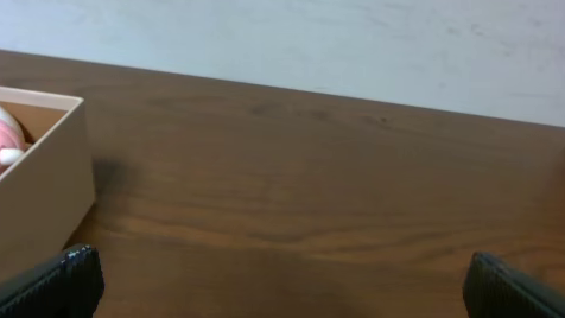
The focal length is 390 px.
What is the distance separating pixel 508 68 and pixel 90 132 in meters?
0.612

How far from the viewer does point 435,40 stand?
1.892 feet

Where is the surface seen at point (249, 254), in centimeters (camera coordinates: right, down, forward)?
(-2.7, 7.9, 32.5)

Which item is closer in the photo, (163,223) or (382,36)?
(163,223)

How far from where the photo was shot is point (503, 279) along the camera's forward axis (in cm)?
8.1

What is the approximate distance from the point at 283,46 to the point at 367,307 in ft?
1.311

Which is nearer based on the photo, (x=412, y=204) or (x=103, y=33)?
(x=412, y=204)

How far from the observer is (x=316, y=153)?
18.54 inches

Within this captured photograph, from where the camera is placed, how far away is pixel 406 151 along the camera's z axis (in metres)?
0.511

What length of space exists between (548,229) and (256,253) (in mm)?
320

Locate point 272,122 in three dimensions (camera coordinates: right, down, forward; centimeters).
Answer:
(-1.4, -4.9, 52.1)

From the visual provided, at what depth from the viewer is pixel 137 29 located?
547 mm

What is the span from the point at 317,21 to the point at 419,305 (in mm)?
405

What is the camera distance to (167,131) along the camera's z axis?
18.24 inches

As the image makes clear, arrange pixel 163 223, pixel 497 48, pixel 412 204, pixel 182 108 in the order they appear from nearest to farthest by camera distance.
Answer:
pixel 163 223 < pixel 412 204 < pixel 182 108 < pixel 497 48

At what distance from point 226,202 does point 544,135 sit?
54.6 centimetres

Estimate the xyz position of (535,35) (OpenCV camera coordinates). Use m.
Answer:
(0.386, -0.189, 0.576)

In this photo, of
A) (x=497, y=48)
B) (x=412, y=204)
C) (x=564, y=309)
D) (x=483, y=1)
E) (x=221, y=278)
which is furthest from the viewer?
(x=497, y=48)

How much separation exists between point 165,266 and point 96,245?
0.196ft

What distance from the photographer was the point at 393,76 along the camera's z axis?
1.994ft

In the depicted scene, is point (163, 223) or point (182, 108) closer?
point (163, 223)

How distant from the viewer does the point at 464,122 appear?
0.619 metres

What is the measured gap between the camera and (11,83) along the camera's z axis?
497mm
